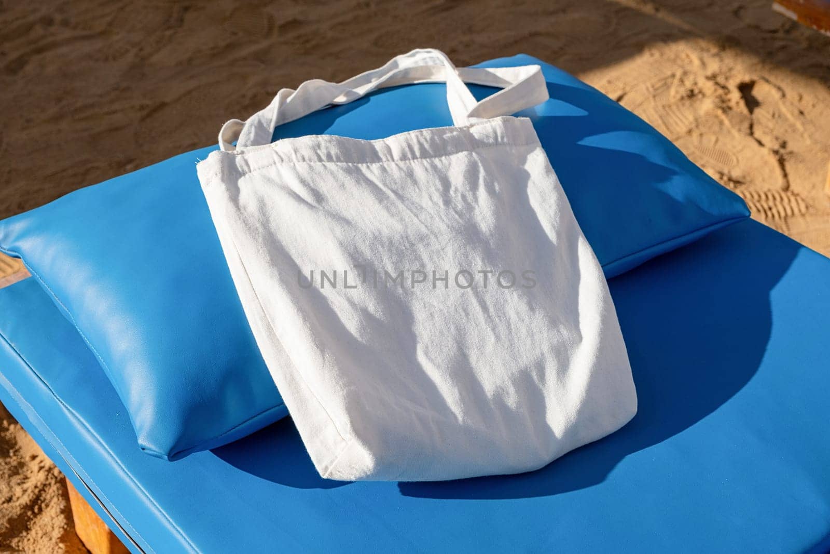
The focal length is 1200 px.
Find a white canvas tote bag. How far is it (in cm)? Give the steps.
Position in the image: (420, 282)
Edges: (271, 106), (563, 452)
Size in the image = √((563 − 271)² + (452 − 106)²) = 453 px
Actual size ≈ 47.0 cm
Distance = focal length × actual size ÷ size in the image = 1200 × 47.0 ÷ 453 = 124.5 cm
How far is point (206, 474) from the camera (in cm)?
121.6
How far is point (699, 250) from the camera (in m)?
1.481
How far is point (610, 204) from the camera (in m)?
1.378
